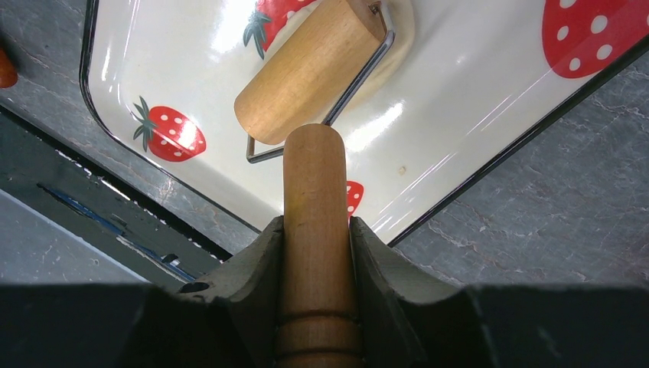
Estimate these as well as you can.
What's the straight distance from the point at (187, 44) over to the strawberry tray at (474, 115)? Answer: 0.191 metres
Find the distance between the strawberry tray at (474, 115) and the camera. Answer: 0.202 metres
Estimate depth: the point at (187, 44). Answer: 0.220 metres
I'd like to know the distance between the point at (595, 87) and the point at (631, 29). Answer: 0.029 metres
